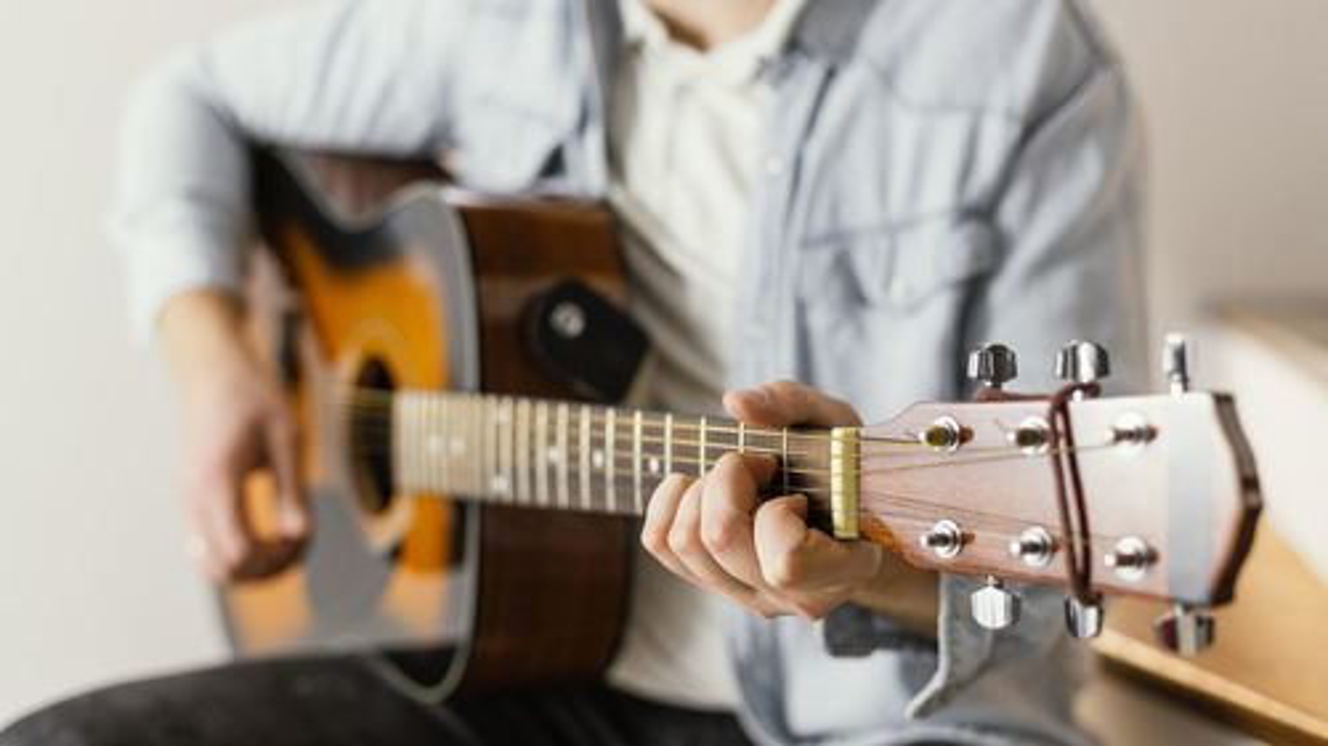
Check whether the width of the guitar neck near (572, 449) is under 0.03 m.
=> No.
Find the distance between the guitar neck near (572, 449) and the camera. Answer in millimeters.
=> Approximately 1234 mm.
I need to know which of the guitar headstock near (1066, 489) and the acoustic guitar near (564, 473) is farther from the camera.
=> The acoustic guitar.
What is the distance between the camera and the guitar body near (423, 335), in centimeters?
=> Approximately 139.2 cm.
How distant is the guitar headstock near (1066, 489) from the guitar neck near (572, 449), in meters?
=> Approximately 0.299 m.
